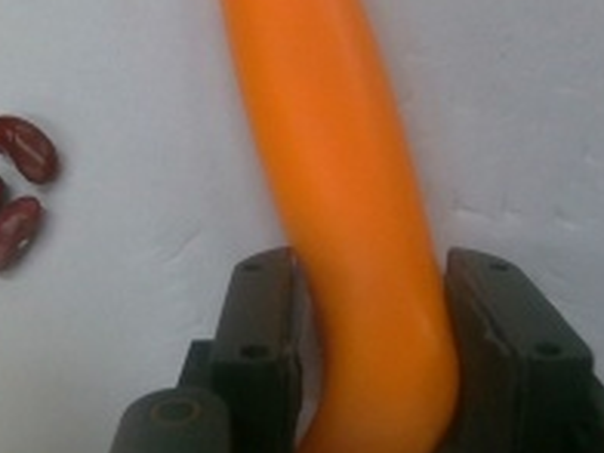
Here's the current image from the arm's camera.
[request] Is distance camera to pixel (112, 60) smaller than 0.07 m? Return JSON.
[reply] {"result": false}
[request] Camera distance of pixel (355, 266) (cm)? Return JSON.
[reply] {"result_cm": 9}
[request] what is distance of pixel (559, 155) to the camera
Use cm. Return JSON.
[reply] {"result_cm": 11}
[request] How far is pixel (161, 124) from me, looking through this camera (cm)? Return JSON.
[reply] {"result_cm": 13}
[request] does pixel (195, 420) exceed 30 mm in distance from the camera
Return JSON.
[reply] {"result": true}
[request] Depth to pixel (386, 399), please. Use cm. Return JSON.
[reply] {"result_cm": 8}
